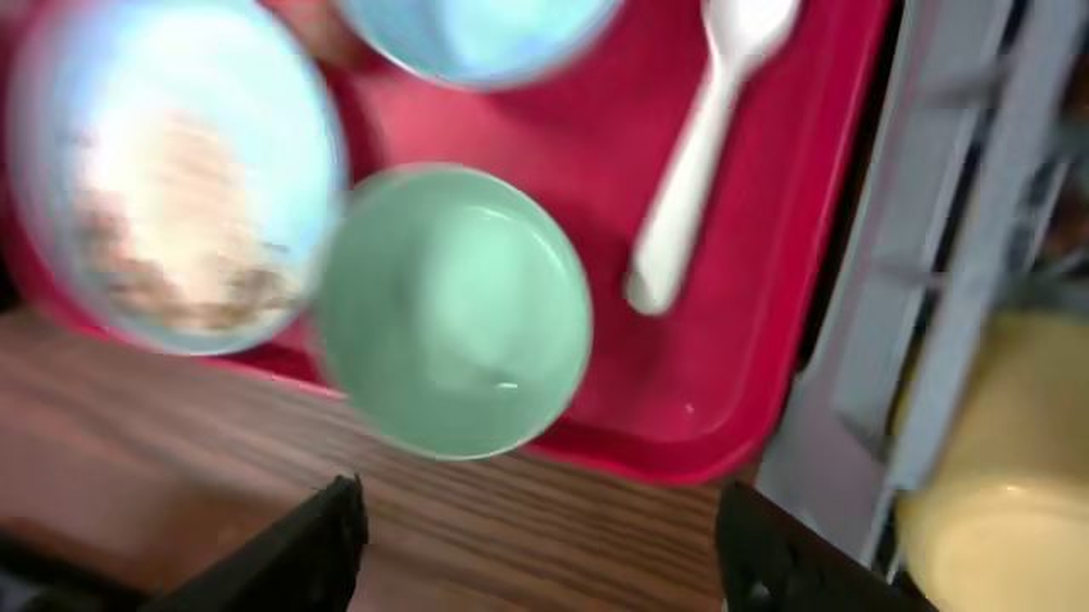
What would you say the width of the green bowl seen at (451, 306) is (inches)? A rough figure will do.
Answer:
Around 5 inches
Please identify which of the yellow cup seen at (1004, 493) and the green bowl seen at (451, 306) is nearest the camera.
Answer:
The yellow cup
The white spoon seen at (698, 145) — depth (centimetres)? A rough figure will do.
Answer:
Around 23 centimetres
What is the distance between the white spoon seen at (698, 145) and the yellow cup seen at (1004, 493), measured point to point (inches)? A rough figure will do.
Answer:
Around 6 inches
